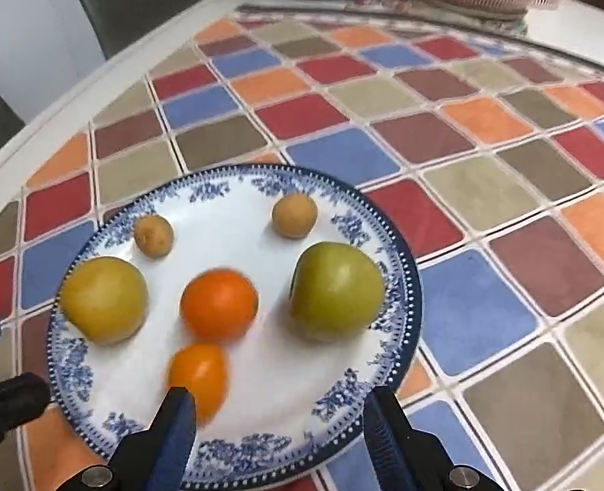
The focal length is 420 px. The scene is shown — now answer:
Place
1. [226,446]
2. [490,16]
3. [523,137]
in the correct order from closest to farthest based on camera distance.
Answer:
[226,446] → [523,137] → [490,16]

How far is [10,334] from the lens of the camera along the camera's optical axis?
23.5cm

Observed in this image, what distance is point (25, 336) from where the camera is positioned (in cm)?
23.4

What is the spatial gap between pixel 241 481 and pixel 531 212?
0.842 feet

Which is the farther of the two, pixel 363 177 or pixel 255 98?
pixel 255 98

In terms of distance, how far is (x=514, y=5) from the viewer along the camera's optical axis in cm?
51.6

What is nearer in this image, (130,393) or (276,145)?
(130,393)

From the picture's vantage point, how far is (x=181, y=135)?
36.6 centimetres

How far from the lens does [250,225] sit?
0.27 meters

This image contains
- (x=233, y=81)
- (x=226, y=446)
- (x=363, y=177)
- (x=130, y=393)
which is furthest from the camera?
(x=233, y=81)

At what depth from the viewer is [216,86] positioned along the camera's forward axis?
428 millimetres

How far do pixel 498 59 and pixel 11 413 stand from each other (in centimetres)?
56.0

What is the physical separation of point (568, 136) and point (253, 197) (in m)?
0.30

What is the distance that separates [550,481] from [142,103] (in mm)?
483

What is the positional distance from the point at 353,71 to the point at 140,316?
0.34 m

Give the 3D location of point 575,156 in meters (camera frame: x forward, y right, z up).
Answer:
(0.315, 0.246, 0.085)

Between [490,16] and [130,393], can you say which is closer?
[130,393]

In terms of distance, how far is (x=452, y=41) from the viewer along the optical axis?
0.48 meters

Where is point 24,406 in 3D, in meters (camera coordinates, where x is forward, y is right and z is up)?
(0.109, -0.092, -0.052)

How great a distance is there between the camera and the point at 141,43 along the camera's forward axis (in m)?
0.57

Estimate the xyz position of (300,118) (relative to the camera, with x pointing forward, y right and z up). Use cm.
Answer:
(36.6, 0.0, 11.5)

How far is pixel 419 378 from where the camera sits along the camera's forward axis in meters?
0.20

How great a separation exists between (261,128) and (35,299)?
0.765 ft
